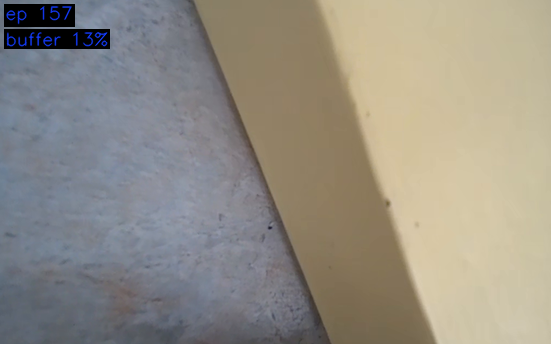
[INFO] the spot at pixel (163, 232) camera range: 9.1 centimeters
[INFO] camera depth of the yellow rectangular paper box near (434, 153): 7.3 centimeters
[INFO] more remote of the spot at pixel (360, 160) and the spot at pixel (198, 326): the spot at pixel (198, 326)
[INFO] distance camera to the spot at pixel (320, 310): 10.0 centimeters
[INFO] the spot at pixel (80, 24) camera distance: 9.2 centimeters
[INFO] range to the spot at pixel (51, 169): 8.5 centimeters
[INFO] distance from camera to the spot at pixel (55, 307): 8.1 centimeters
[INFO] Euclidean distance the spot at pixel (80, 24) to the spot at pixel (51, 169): 3.1 centimeters
